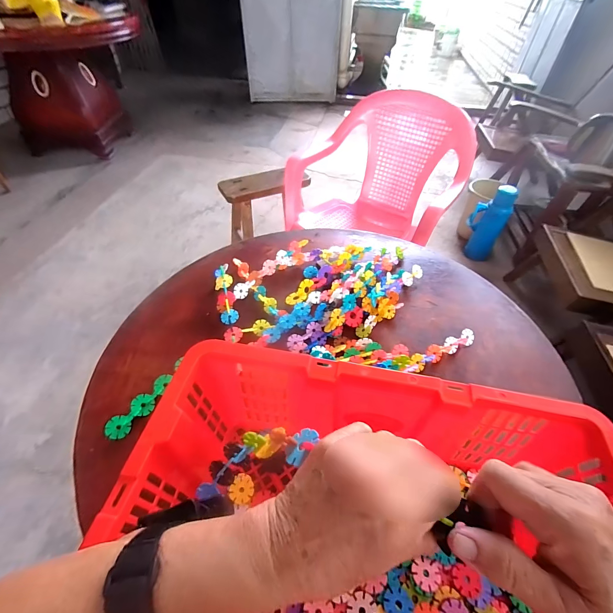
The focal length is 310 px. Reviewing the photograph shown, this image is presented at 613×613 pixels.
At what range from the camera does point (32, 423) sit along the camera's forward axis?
3.239 ft

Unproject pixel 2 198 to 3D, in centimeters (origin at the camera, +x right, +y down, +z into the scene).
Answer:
(-161.1, -57.2, 176.1)

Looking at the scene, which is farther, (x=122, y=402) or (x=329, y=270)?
(x=329, y=270)

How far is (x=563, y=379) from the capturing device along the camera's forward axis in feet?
1.70

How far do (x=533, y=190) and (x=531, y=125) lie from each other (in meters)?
0.43

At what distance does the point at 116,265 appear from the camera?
57.54 inches

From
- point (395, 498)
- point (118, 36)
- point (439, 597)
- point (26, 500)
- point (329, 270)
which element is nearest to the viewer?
point (395, 498)

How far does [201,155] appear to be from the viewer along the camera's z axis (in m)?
2.25

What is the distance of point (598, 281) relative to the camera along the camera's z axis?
0.99 m

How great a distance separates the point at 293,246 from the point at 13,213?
5.832 ft

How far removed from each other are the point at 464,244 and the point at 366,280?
118.2cm

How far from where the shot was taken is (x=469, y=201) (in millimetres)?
1532

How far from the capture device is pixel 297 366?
14.42 inches

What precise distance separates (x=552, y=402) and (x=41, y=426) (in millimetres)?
1288

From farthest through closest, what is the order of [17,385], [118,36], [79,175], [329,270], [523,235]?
[79,175]
[118,36]
[523,235]
[17,385]
[329,270]

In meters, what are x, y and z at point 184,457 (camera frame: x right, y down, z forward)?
(-0.131, 0.164, 0.339)

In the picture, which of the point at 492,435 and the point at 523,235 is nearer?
the point at 492,435

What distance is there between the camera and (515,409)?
1.096 ft

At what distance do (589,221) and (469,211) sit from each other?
1.542ft

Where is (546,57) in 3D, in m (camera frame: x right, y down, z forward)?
(1.520, -1.565, 1.972)

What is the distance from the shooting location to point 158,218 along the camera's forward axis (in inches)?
69.43

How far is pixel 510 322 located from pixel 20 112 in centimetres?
261.1
